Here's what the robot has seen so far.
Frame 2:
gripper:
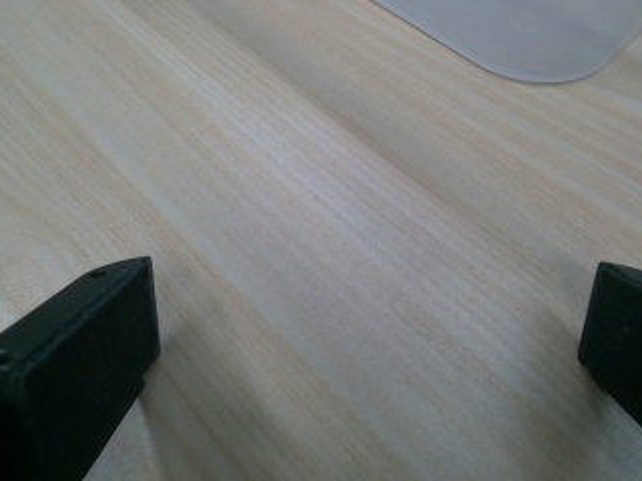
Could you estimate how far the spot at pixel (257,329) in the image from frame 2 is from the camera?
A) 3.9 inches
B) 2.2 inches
A
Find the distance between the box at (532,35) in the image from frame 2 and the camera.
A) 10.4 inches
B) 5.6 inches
B
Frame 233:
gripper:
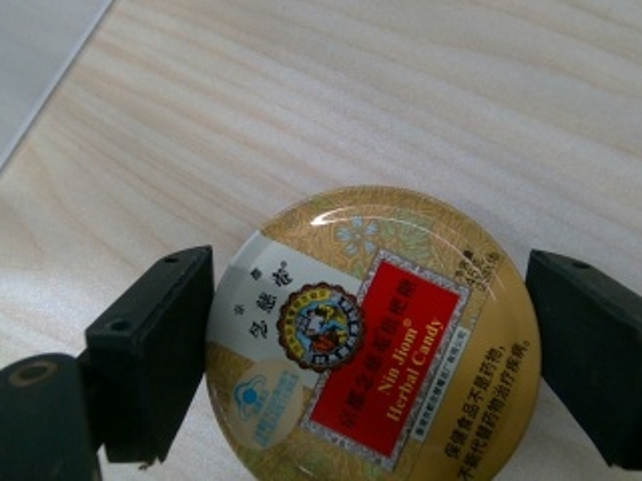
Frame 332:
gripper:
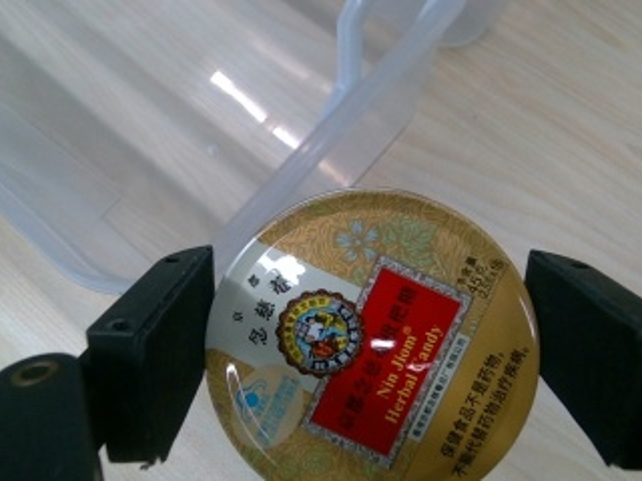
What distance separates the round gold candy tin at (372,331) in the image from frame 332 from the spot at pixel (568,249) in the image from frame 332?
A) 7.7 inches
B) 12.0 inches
A
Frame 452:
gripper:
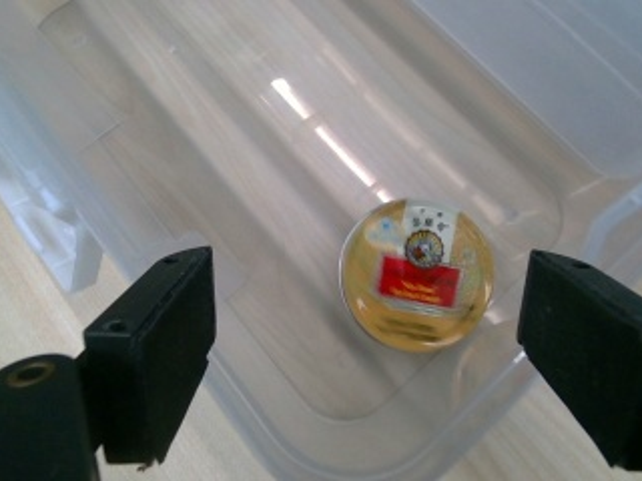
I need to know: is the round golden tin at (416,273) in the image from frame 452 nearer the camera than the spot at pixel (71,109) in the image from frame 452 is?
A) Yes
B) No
A
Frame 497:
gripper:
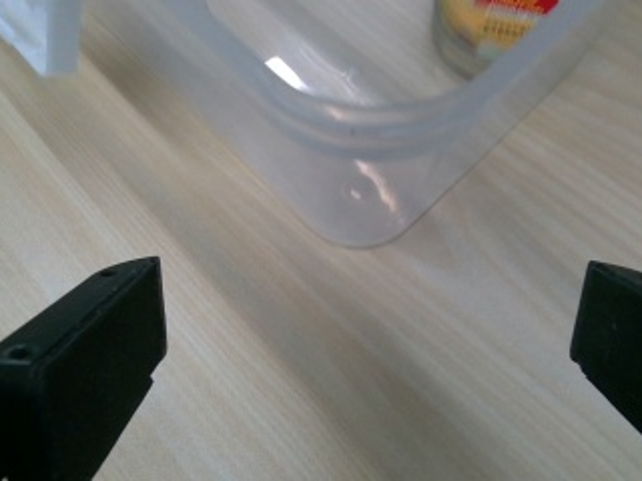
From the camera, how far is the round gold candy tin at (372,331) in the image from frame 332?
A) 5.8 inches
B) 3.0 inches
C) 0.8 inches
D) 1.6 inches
B
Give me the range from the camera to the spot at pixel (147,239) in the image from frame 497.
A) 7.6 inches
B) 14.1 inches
A
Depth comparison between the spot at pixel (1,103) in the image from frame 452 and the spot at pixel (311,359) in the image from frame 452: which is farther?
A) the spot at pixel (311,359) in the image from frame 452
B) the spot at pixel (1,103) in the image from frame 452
A
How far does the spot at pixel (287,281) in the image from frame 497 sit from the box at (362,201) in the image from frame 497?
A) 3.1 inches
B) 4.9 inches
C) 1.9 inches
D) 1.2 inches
C
